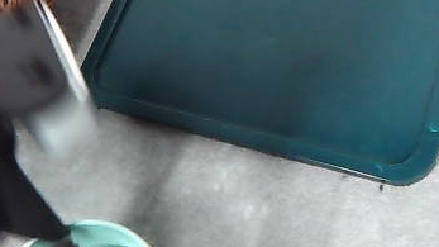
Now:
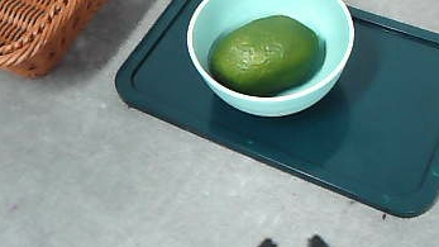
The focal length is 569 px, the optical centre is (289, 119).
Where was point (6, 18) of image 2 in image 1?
out of view
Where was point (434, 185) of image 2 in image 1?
[434, 142]
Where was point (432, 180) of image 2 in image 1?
[430, 137]
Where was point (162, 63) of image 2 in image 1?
[124, 53]
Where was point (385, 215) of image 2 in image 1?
[382, 186]
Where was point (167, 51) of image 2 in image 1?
[126, 37]
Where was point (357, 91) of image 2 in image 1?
[336, 44]
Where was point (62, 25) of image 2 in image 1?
hidden
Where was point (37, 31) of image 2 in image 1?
out of view
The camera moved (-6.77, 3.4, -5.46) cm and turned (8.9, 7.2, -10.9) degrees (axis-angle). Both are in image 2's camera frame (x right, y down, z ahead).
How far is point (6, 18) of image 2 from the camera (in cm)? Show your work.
Match in image 1: out of view, so can't triangulate
Estimated depth ≈ 50.0 cm
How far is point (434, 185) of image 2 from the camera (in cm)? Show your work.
Match in image 1: (434, 142)
Lens distortion: small
With the camera's turn undone = (434, 142) rotated by (-8.9, -7.2, 10.9) degrees = (347, 250)
Parallax in x = 347 − 434 = -87 px
Pixels from centre = 347 − 289 = 58 px
Depth = (focal length × move right − pixels from centre × move ahead) ÷ parallax = (569 × (-6.77) − 58 × (-5.46)) ÷ (-87) = (-3852.13 − (-316.68)) ÷ (-87) = -3535.45 ÷ (-87) = 40.6 cm
